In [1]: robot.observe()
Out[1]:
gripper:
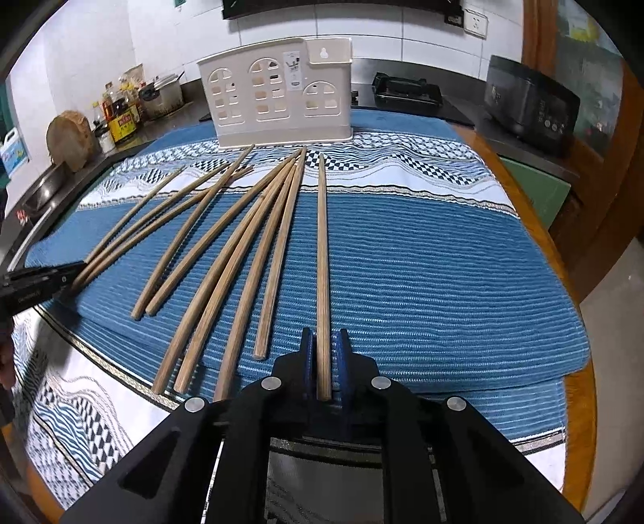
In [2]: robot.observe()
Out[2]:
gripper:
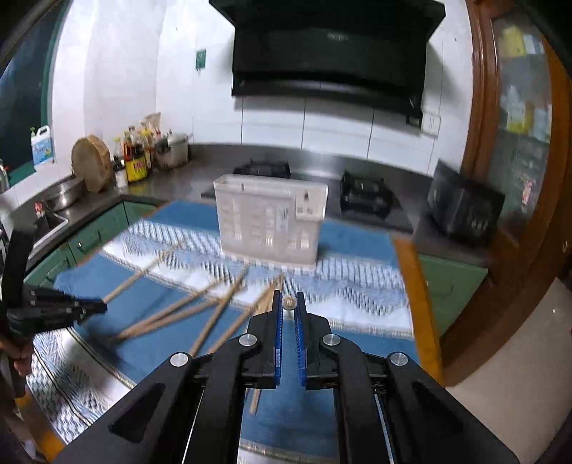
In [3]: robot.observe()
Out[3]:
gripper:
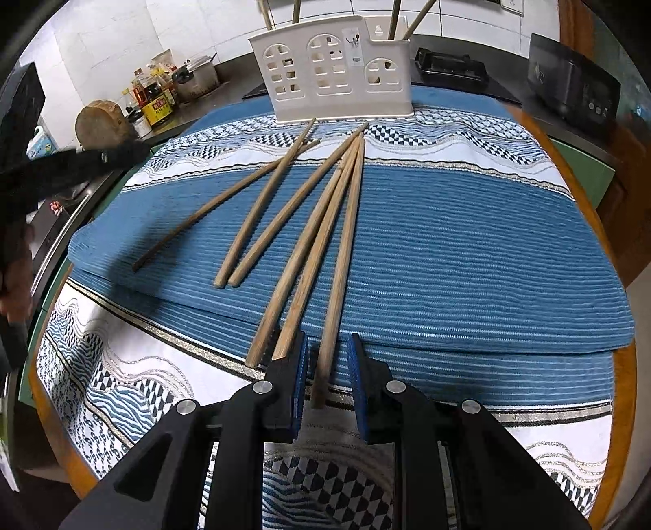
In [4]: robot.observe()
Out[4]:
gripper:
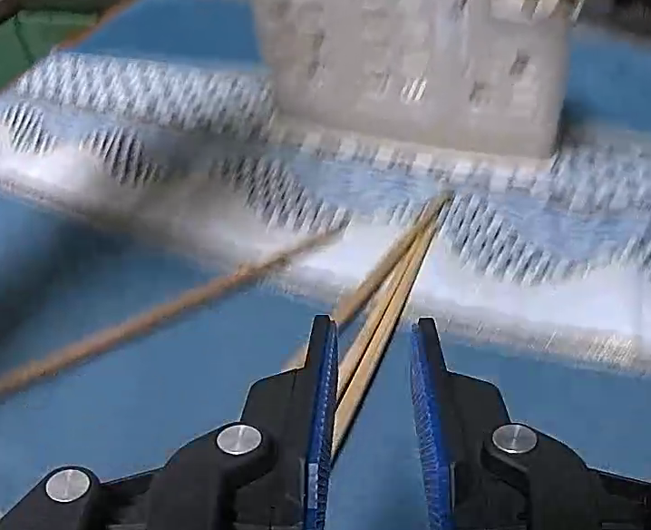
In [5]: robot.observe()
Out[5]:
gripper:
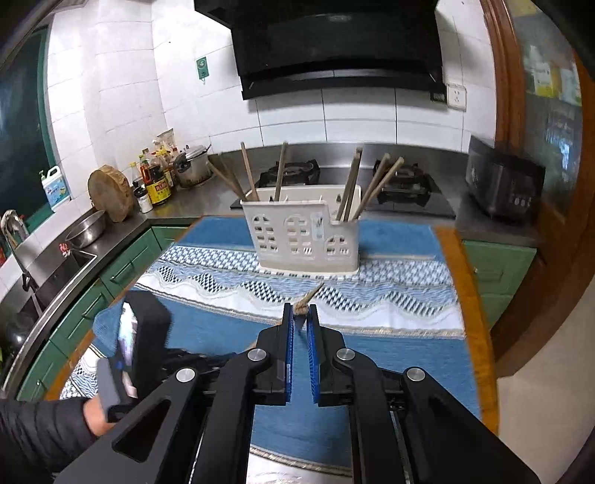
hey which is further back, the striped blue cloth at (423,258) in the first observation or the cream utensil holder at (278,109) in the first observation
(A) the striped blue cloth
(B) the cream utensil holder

(B) the cream utensil holder

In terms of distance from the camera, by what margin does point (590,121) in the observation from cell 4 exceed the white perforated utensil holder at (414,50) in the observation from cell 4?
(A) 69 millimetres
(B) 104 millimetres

(A) 69 millimetres

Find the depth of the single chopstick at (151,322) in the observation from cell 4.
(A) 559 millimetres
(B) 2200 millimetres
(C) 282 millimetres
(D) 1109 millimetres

(C) 282 millimetres

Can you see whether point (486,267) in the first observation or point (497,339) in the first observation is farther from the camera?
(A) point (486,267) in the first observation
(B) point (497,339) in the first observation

(A) point (486,267) in the first observation

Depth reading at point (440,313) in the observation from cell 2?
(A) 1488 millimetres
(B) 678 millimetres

(B) 678 millimetres

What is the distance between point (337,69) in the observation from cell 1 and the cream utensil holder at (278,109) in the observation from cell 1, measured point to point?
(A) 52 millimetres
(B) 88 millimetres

(B) 88 millimetres

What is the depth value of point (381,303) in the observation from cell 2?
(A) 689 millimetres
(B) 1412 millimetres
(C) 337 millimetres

(C) 337 millimetres

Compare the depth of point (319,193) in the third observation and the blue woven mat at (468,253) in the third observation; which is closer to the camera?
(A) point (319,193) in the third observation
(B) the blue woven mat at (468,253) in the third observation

(B) the blue woven mat at (468,253) in the third observation

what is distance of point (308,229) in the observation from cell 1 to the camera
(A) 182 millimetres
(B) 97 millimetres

(A) 182 millimetres

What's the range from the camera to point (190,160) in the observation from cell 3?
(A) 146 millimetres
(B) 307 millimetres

(B) 307 millimetres

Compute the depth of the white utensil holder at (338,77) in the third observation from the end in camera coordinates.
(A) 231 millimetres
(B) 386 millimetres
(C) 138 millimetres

(A) 231 millimetres

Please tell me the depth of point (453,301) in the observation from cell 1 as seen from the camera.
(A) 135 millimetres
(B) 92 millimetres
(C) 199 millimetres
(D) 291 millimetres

(A) 135 millimetres

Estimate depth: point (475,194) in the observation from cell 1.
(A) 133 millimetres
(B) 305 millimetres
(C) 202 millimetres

(C) 202 millimetres

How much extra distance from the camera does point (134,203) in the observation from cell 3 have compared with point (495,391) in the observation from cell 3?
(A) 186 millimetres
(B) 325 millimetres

(A) 186 millimetres

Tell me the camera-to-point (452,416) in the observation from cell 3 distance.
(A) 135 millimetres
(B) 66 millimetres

(B) 66 millimetres

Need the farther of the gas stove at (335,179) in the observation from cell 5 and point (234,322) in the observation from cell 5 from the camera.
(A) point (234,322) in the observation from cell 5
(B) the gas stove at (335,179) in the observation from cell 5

(B) the gas stove at (335,179) in the observation from cell 5

